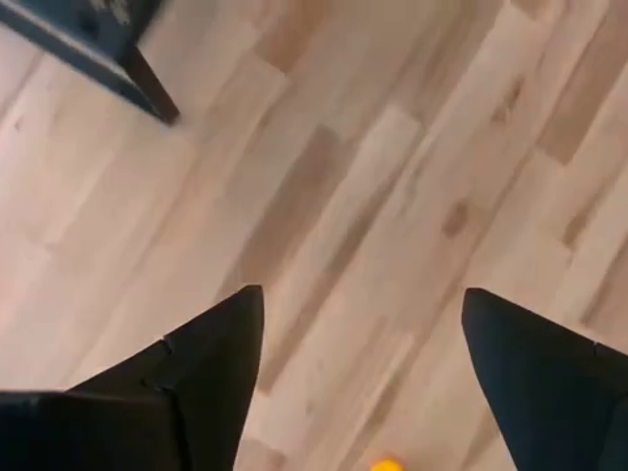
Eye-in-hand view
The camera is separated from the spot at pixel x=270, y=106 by 37.1cm.
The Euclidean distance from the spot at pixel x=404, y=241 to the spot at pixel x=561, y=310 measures 16.9cm.
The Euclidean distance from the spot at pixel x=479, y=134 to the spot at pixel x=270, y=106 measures 19.3cm.
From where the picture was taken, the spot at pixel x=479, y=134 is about 38.7cm away.
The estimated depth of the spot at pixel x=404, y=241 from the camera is 38.3cm.
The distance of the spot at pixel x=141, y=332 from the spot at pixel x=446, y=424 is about 28.8cm.
